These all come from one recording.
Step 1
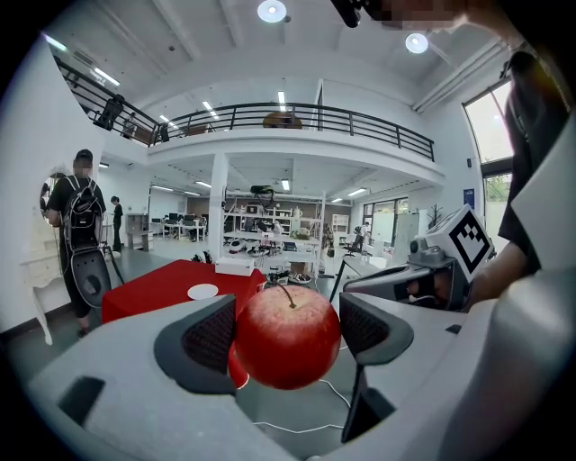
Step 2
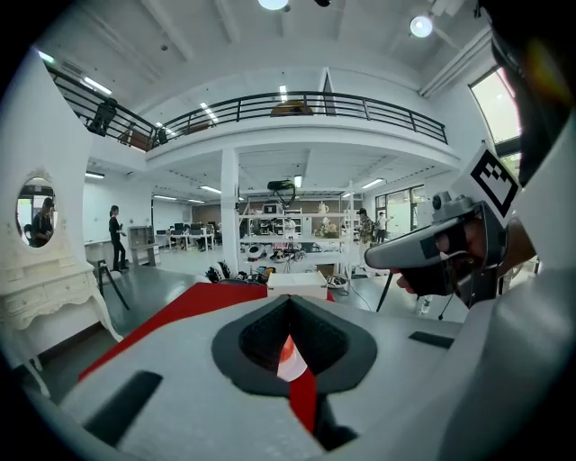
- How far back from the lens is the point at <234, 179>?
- The point at <234, 179> sits about 2.20 metres away.
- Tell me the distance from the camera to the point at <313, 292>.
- Maybe 0.52 metres.
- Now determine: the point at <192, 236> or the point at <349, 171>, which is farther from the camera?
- The point at <192, 236> is deeper.
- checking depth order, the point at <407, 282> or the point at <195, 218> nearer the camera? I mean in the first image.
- It looks like the point at <407, 282> is nearer.
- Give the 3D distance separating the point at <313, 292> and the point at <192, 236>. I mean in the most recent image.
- The distance is about 6.47 metres.
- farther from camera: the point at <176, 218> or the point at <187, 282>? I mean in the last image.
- The point at <176, 218>, it's more distant.
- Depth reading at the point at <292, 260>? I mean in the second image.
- 2.33 metres or so.
